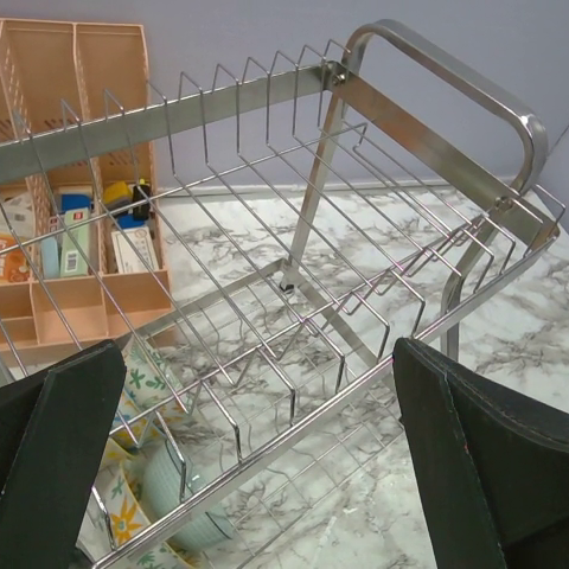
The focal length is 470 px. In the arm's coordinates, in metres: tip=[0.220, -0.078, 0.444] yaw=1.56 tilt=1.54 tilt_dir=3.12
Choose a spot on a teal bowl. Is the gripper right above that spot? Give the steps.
Teal bowl: at (211, 528)
Where the gripper would land: (209, 542)
Error right in the picture ≈ 0.001 m
Error up in the picture ≈ 0.009 m
Picture right, in the arm's axes = (cos(yaw), sin(yaw)) = (cos(1.56), sin(1.56)) = (0.011, 1.000)
Picture up, in the arm's axes = (-sin(yaw), cos(yaw)) = (-1.000, 0.011)
Move = error right × picture right + error up × picture up = 0.001 × (0.011, 1.000) + 0.009 × (-1.000, 0.011) = (-0.009, 0.001) m
New position = tip + move = (0.220, -0.078) + (-0.009, 0.001) = (0.211, -0.077) m
Distance to move = √((-0.009)² + 0.001²) = 0.009 m
Lined up (within 0.02 m)? 0.009 < 0.02, so yes
